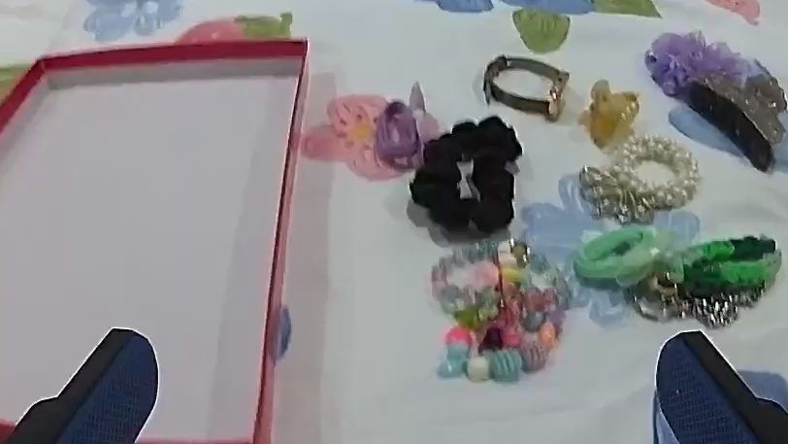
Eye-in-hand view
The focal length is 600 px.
- What's the actual width across the black scrunchie?
- 50mm
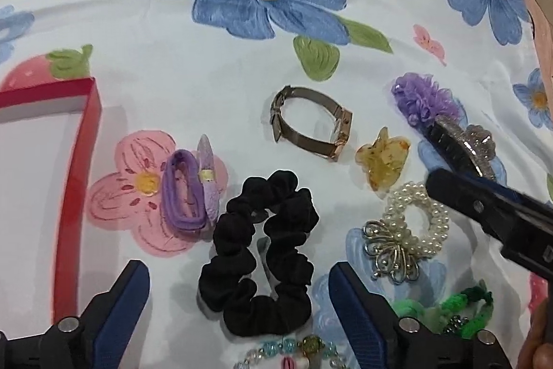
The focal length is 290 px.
- What's the actual width across the rose-gold watch?
- 58mm
